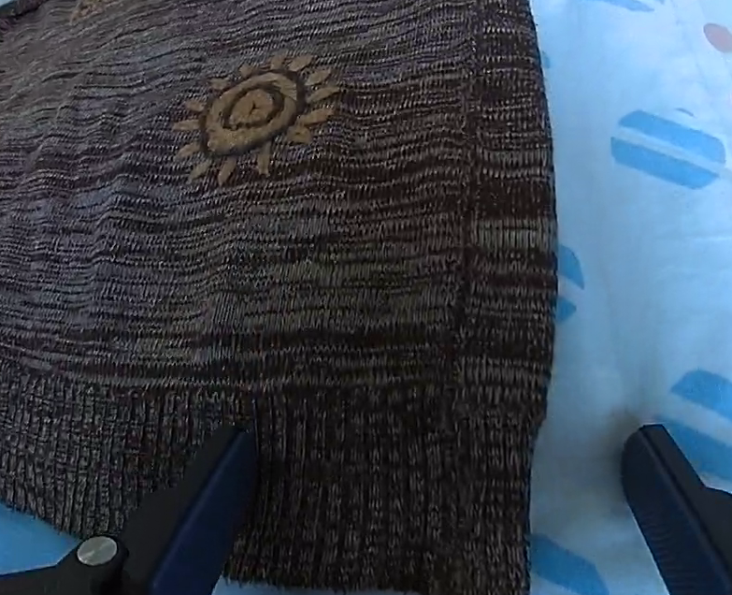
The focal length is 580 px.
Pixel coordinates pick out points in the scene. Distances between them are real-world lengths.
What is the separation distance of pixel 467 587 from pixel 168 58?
0.21 metres

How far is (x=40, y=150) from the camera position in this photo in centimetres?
19.4

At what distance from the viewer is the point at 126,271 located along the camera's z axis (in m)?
0.15

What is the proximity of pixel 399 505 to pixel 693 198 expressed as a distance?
0.10 m

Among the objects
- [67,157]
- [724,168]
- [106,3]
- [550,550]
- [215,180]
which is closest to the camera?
[550,550]

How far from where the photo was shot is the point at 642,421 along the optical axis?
10.5cm

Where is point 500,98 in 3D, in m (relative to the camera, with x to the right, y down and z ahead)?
(0.036, -0.054, 0.146)

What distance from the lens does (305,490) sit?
11.4cm

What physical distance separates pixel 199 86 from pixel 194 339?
3.81 inches

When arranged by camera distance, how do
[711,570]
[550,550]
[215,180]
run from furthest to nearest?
[215,180]
[550,550]
[711,570]

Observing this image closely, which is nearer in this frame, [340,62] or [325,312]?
[325,312]

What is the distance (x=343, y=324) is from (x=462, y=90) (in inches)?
2.94

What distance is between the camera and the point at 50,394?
14.4 cm

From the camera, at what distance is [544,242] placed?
0.407 ft

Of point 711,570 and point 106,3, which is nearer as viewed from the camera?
point 711,570

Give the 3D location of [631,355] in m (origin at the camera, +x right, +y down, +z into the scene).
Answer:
(0.055, 0.012, 0.111)

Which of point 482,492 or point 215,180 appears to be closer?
point 482,492

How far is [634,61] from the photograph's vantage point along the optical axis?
14.6 centimetres

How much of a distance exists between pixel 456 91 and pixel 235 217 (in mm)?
70

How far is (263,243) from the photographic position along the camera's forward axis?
14.3 centimetres

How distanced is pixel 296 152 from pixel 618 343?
0.10 meters

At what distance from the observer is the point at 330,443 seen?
0.12 meters

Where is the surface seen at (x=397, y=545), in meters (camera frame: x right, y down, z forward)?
(0.005, 0.049, 0.106)
